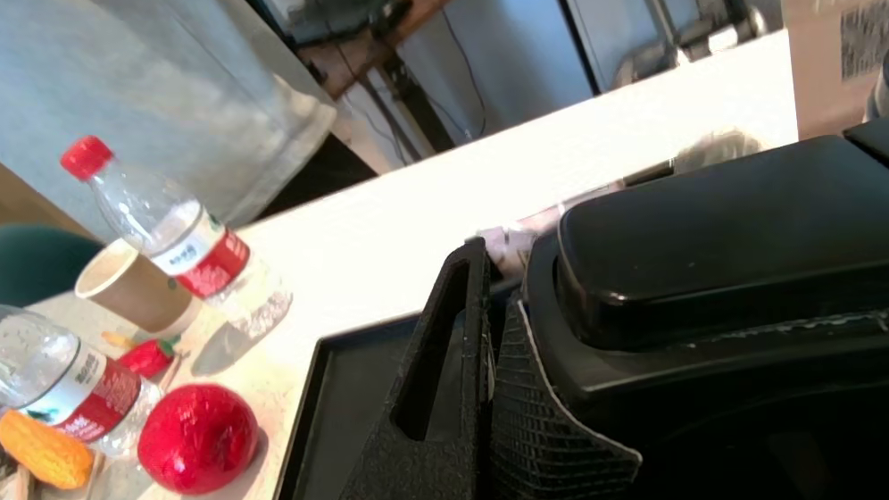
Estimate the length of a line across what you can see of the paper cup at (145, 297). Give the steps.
Actual size ≈ 11.8 cm
Edges: (90, 262), (190, 326)
Size in the image = sqrt((190 - 90)^2 + (326 - 262)^2) = 119 px
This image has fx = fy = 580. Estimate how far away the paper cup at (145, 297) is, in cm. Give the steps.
Distance from the camera = focal length * actual size / size in the image = 580 * 11.8 / 119 = 57.5 cm
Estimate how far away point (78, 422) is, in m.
0.427
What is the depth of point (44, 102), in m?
0.642
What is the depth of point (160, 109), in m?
0.687
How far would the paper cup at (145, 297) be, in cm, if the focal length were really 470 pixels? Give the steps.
Distance from the camera = focal length * actual size / size in the image = 470 * 11.8 / 119 = 46.6 cm
